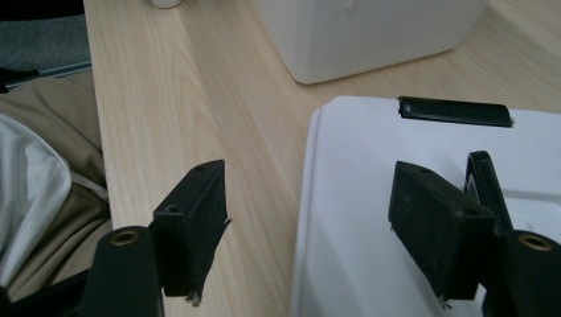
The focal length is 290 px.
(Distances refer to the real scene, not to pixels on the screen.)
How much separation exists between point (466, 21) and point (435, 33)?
27 millimetres

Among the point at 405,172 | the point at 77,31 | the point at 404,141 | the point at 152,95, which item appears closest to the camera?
the point at 405,172

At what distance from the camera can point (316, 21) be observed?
174mm

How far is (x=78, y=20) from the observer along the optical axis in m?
1.292

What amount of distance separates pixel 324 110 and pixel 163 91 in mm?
132

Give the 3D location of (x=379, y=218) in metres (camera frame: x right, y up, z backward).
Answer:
(0.050, -0.031, -0.146)

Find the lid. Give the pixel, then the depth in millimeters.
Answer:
(369, 198), 152 millimeters

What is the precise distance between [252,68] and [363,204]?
15.2cm

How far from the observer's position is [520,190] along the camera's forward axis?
154 mm

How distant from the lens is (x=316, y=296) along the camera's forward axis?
128 mm

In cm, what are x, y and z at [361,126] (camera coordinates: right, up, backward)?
(5.0, 2.0, -17.6)

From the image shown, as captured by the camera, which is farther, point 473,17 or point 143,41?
point 143,41

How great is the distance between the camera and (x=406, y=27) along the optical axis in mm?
204

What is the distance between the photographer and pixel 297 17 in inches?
7.07

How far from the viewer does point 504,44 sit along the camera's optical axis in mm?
259

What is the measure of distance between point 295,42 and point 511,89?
181 mm

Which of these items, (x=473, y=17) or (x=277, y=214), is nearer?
(x=277, y=214)

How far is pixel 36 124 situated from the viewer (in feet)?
1.015
